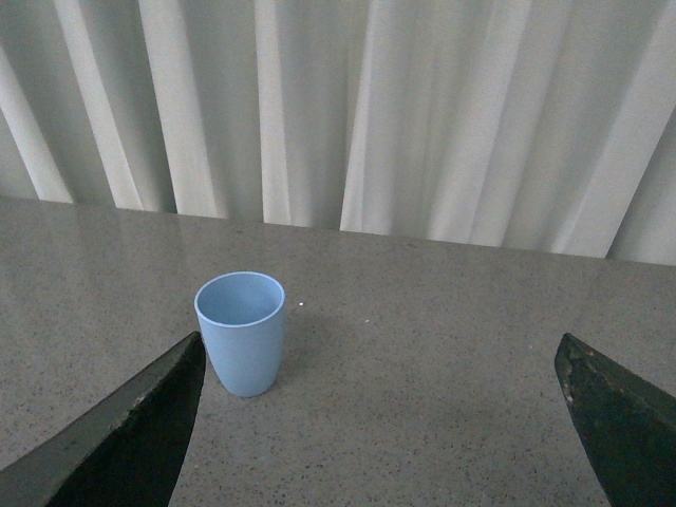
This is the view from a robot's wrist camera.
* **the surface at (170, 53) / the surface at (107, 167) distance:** 24.7 centimetres
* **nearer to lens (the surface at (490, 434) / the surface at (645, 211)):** The surface at (490, 434)
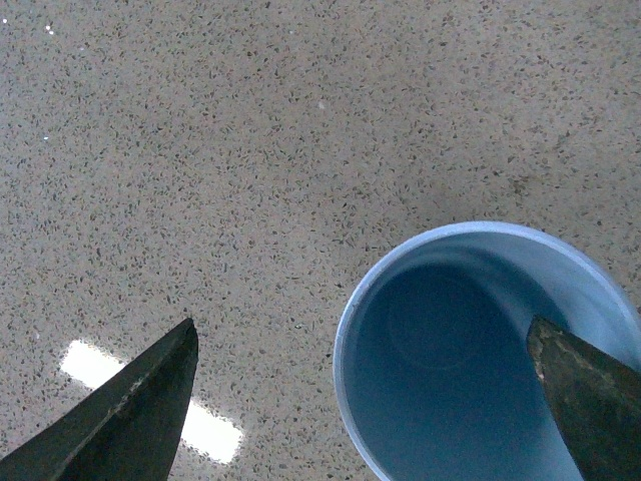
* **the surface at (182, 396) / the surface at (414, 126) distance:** 17.5 centimetres
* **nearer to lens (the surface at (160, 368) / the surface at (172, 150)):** The surface at (160, 368)
